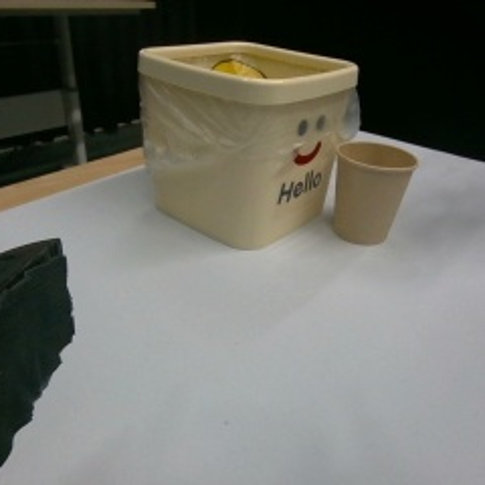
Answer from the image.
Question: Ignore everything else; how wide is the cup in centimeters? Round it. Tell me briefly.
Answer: The cup is roughly 6 centimetres across.

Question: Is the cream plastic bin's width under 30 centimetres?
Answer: Yes.

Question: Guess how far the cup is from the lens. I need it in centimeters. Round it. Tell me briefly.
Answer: The camera is separated from the cup by 39 centimetres.

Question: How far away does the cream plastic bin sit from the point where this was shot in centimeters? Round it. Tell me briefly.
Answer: The cream plastic bin appears at a camera distance of 33 centimetres.

